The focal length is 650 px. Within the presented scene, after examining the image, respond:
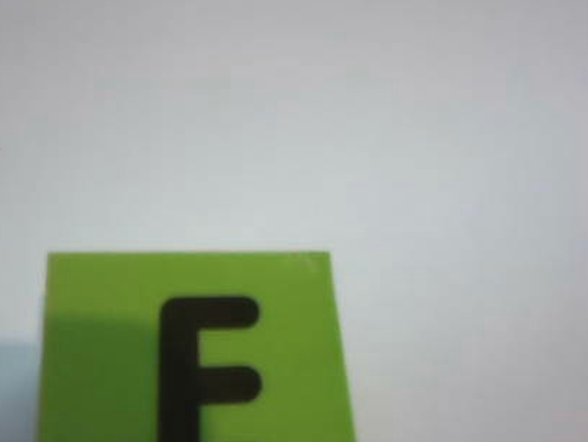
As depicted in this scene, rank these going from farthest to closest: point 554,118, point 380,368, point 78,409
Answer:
point 554,118
point 380,368
point 78,409

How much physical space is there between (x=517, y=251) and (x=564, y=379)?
0.04 metres

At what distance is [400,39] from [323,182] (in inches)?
2.52

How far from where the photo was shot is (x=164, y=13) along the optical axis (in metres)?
0.20

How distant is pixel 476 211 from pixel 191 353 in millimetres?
115

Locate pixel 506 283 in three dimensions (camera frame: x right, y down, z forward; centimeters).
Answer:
(5.9, 1.7, 18.3)

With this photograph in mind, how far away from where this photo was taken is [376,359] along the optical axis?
0.16 m

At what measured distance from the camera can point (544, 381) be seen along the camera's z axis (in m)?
0.17

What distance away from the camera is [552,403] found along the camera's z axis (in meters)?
0.17

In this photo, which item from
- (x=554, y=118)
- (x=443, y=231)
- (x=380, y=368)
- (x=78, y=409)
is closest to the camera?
(x=78, y=409)

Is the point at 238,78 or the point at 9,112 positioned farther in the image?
the point at 238,78

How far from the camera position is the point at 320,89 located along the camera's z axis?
0.20 meters

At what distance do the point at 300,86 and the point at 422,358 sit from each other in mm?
89

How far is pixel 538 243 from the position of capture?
19.1cm

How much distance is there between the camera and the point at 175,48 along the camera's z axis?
0.20 m

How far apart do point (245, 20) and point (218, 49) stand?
0.01 metres

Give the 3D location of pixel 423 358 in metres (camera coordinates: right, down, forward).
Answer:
(0.033, 0.035, 0.167)

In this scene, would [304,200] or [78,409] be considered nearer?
[78,409]

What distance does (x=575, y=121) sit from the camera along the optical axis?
8.50 inches

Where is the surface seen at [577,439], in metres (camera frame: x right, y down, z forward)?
(0.071, 0.055, 0.165)

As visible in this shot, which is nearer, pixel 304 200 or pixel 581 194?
pixel 304 200

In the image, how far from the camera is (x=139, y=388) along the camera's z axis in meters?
0.10

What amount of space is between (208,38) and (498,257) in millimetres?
109
